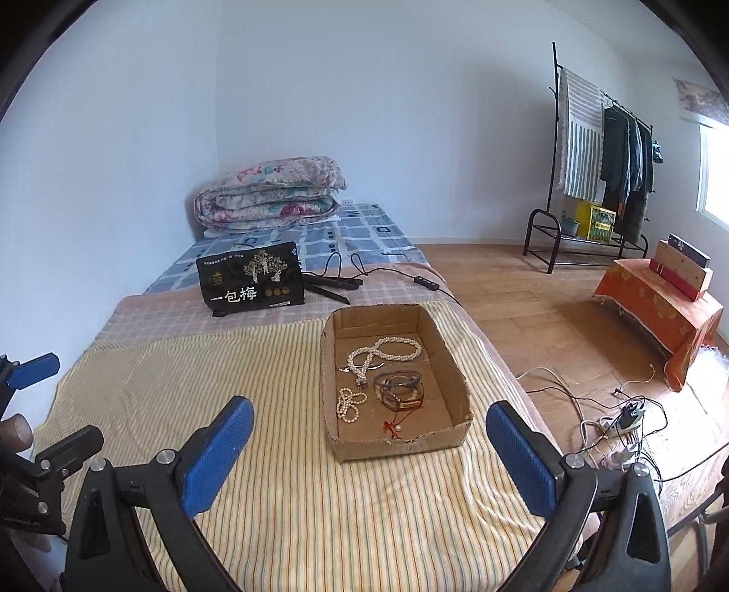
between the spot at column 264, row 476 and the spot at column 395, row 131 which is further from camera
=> the spot at column 395, row 131
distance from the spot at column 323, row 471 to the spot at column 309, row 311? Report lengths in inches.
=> 14.6 inches
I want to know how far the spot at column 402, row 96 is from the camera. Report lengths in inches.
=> 52.7 inches
